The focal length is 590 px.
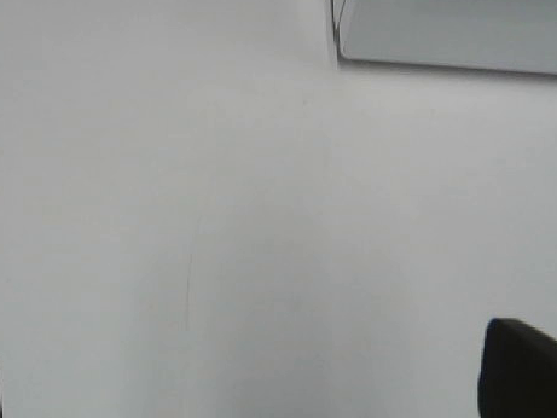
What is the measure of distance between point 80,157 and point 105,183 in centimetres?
3.0

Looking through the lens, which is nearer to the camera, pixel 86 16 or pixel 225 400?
pixel 225 400

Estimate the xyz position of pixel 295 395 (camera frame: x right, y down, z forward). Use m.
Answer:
(0.010, 0.111, 0.356)

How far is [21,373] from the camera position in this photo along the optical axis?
34.2 cm

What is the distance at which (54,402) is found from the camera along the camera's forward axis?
1.101 feet

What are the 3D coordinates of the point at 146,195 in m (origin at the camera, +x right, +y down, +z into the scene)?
(-0.094, -0.010, 0.419)

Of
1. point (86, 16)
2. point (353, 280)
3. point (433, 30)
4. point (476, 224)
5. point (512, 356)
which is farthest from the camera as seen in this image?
point (86, 16)

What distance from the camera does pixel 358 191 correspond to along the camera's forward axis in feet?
1.455

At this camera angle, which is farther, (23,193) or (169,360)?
(23,193)

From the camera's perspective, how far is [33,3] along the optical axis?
0.507 meters

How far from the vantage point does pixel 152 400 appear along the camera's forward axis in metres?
0.344

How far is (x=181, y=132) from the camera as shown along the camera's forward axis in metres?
0.453

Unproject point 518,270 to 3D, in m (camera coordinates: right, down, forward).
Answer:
(0.163, 0.042, 0.424)

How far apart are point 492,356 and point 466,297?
30.2 centimetres

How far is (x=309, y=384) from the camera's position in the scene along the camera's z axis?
1.184ft

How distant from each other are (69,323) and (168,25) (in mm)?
276

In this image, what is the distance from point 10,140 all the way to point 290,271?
22.7 centimetres

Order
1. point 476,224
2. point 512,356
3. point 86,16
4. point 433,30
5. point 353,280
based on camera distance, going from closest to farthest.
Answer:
point 512,356
point 353,280
point 476,224
point 433,30
point 86,16

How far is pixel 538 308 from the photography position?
0.410 meters

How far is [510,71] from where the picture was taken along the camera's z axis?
52.7 centimetres

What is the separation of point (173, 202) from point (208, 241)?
40mm

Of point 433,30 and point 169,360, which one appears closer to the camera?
point 169,360

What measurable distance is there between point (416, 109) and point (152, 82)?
21.4 cm
